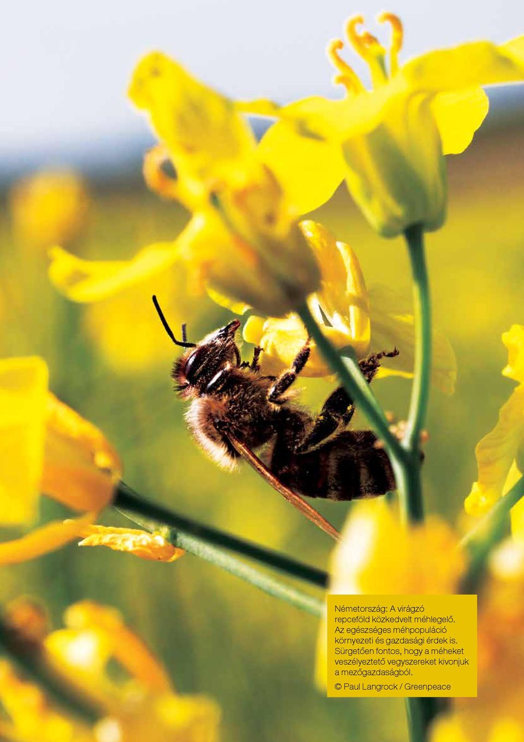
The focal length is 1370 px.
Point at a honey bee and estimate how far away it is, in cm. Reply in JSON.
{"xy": [277, 420], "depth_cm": 8.1}
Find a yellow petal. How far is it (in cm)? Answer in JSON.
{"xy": [340, 287], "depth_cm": 7.0}
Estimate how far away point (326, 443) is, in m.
0.08
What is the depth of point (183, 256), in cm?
5.3
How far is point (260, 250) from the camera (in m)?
0.05
